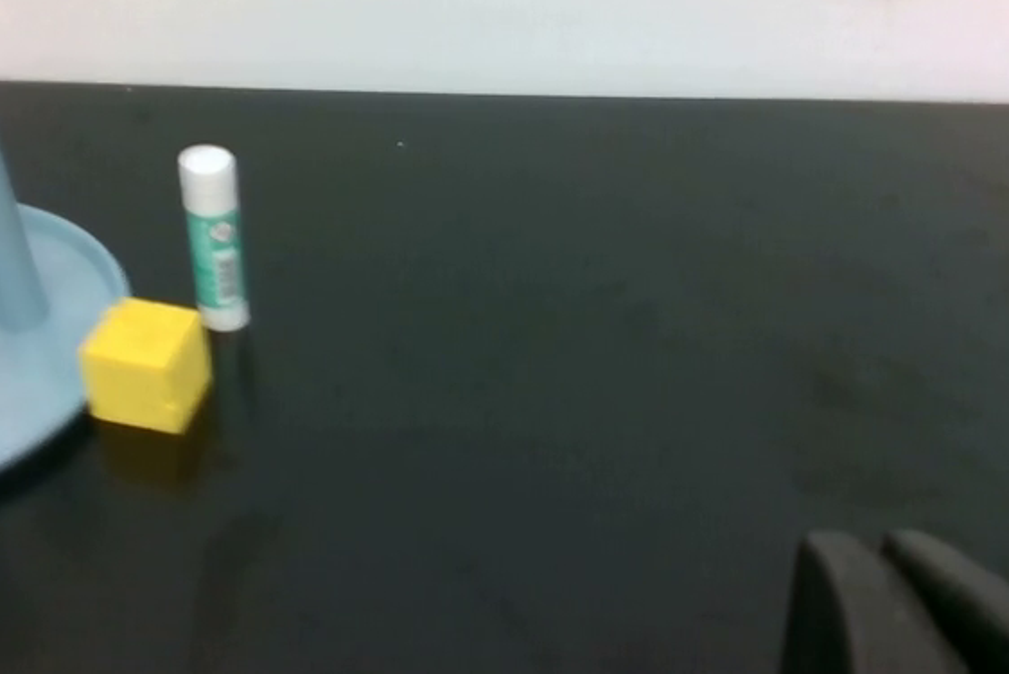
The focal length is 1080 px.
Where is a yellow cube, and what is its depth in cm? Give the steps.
Pixel: (144, 358)
Edge pixels: (79, 352), (210, 376)
Span in pixels = sqrt((210 - 79)^2 + (376 - 352)^2) = 133 px
Physical span: about 4.7 cm
Distance from the camera = focal length * physical span / span in pixels = 1080 * 4.7 / 133 = 38.2 cm
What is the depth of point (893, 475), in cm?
38.1
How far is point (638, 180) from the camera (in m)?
0.509
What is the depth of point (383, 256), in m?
0.454
